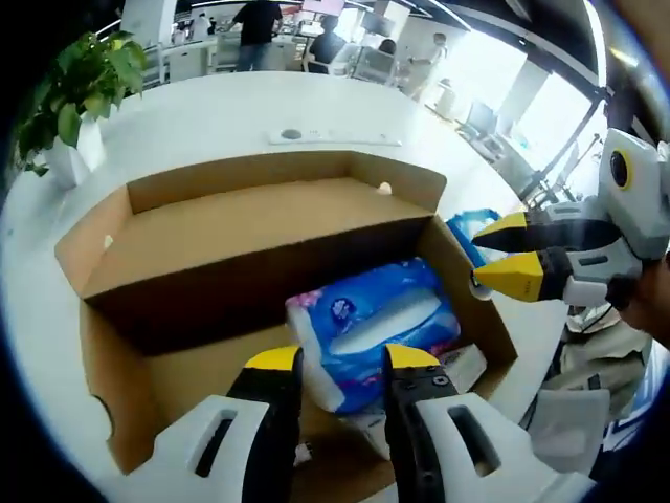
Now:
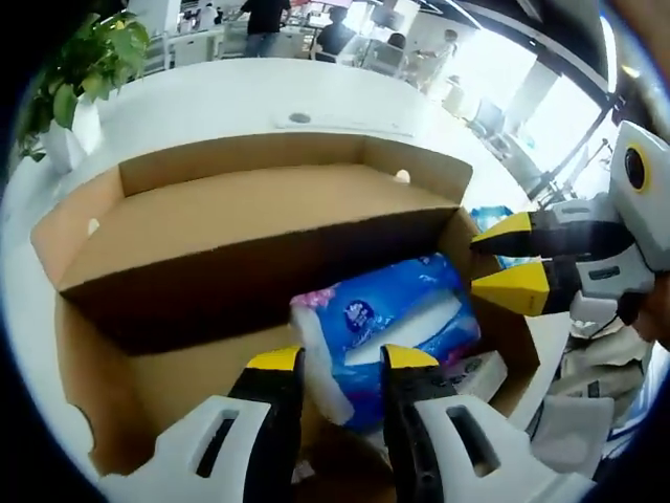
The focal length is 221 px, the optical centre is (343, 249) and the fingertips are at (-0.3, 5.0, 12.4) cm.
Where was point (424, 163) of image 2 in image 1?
[403, 176]
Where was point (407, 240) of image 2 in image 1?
[389, 246]
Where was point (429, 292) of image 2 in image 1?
[408, 291]
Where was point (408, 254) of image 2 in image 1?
[390, 258]
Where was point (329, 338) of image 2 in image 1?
[318, 332]
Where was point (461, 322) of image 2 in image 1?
[440, 318]
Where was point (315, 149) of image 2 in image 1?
[305, 165]
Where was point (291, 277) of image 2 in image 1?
[285, 281]
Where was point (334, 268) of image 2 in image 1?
[323, 273]
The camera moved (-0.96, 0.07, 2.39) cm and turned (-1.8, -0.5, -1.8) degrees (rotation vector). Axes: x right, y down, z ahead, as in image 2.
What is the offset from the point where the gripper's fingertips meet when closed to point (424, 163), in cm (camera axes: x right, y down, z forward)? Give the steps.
Match in image 1: (403, 176)
Lens distortion: too large to triangulate
Depth ≈ 19.2 cm
Right of the camera ≈ 7.8 cm
Down from the camera ≈ -8.3 cm
Offset = (right, down, depth) − fingertips = (7.8, -8.3, 19.2) − (-0.3, 5.0, 12.4) = (8.1, -13.3, 6.8) cm
If I closed now, would that point be between the fingertips? no
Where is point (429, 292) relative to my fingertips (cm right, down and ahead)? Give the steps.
Match in image 1: (408, 291)
Lens distortion: too large to triangulate
Depth ≈ 15.0 cm
Right of the camera ≈ 6.3 cm
Down from the camera ≈ 3.1 cm
Offset = (right, down, depth) − fingertips = (6.3, 3.1, 15.0) − (-0.3, 5.0, 12.4) = (6.6, -1.9, 2.6) cm
If I closed now, would that point be between the fingertips? no
